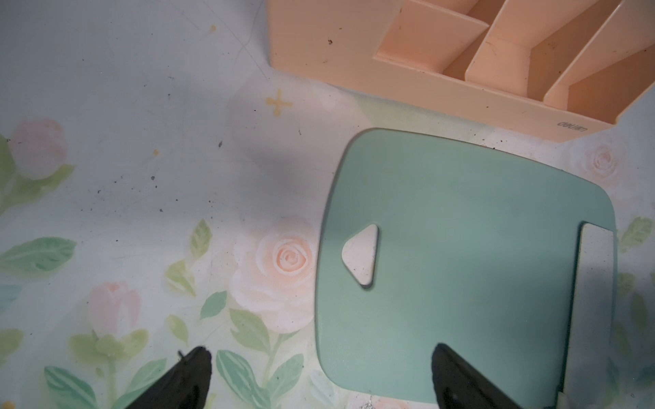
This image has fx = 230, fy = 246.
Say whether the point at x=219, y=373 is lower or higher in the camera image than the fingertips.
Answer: In the camera image, the point at x=219, y=373 appears lower than the fingertips.
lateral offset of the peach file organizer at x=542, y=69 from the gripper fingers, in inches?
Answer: Best guess: 8.0 in right.
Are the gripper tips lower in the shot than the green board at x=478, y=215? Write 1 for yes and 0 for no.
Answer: 1.
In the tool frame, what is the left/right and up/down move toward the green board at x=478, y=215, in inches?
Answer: Move 6.4 in right and 1.0 in down.
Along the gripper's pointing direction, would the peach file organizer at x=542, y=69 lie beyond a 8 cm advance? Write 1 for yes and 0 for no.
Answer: 1
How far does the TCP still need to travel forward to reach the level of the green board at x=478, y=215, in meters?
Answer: I'd say 0.150 m.
